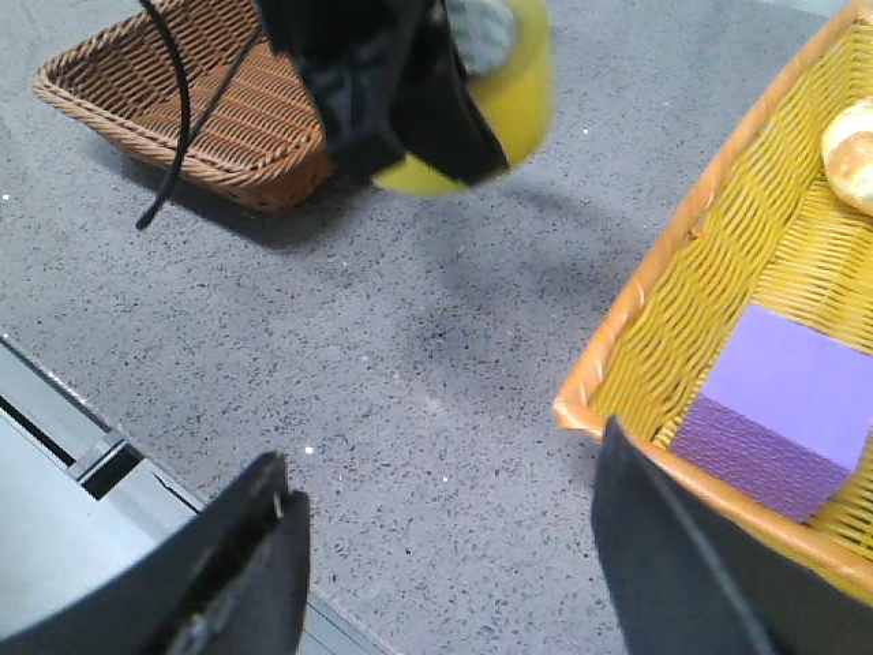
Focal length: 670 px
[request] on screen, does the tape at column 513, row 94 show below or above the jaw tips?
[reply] above
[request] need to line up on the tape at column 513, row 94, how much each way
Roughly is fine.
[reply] right: 31 millimeters, up: 56 millimeters
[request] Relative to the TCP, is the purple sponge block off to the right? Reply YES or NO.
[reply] YES
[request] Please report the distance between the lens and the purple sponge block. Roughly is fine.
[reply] 260 millimeters
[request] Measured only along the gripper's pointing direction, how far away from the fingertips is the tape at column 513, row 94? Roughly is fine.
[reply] 215 millimeters
